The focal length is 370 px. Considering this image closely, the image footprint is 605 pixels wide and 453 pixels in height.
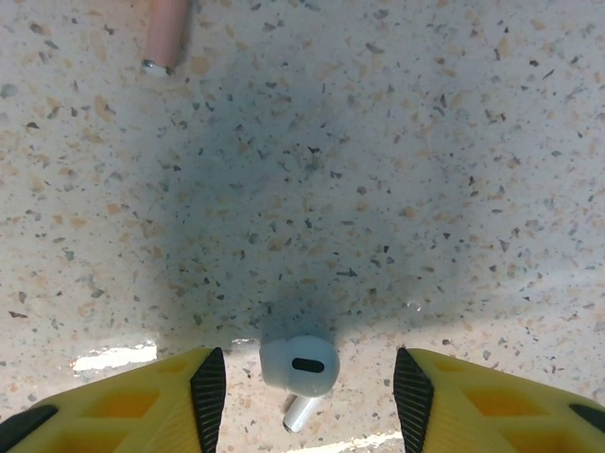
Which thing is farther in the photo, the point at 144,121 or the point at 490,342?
the point at 490,342

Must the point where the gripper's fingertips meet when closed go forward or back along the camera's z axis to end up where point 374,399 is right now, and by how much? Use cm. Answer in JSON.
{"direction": "forward", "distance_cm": 1.7}

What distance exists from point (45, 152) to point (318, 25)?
0.069 m

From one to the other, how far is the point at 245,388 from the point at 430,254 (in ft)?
0.211

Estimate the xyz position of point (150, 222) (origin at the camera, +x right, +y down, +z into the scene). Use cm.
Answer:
(-3.8, -0.2, 9.1)

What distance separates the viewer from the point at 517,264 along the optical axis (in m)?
0.104

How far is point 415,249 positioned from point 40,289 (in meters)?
0.097

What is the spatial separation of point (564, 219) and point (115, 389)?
11.7cm

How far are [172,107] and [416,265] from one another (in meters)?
0.073

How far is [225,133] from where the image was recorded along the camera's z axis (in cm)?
8.7

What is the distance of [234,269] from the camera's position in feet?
0.314

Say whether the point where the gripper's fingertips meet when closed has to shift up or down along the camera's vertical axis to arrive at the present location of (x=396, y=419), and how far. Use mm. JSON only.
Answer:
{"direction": "down", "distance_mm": 24}

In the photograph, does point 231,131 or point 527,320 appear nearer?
point 231,131

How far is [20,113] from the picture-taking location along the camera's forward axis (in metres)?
0.082

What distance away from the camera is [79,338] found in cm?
9.6

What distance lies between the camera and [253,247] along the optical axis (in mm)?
95

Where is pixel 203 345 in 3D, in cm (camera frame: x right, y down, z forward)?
(-2.7, 3.2, 10.0)

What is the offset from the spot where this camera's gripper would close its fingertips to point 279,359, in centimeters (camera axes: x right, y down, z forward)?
(-0.8, -0.1, 0.2)

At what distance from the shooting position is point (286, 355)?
94 millimetres

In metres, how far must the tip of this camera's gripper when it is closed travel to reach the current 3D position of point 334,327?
0.014

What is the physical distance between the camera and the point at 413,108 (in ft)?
0.295

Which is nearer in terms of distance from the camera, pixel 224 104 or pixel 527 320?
pixel 224 104

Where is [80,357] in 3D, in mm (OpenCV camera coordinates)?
(-60, 34, 98)

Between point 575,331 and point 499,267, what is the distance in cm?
3.5

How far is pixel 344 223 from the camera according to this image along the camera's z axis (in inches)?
3.76
